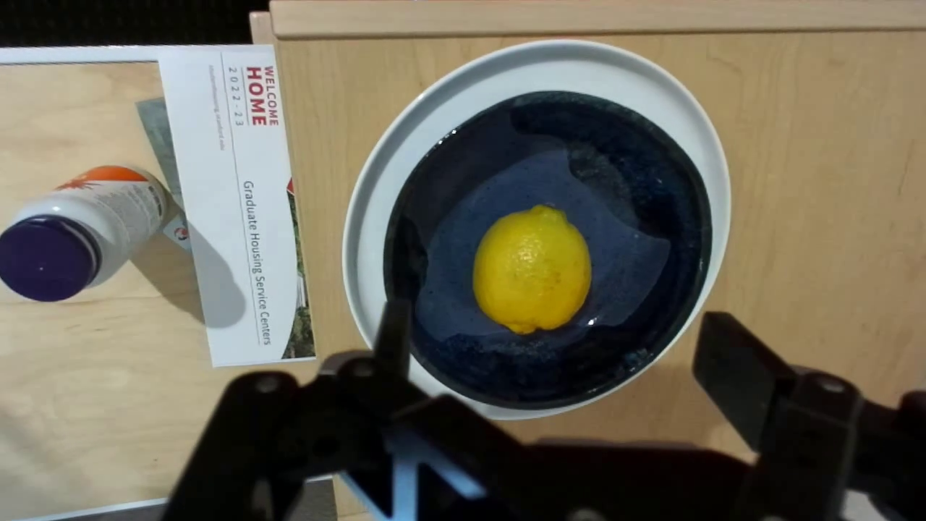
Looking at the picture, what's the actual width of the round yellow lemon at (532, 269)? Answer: Around 2.7 inches, I'd say.
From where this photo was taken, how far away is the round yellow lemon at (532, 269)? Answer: It's roughly 11.6 inches from the lens.
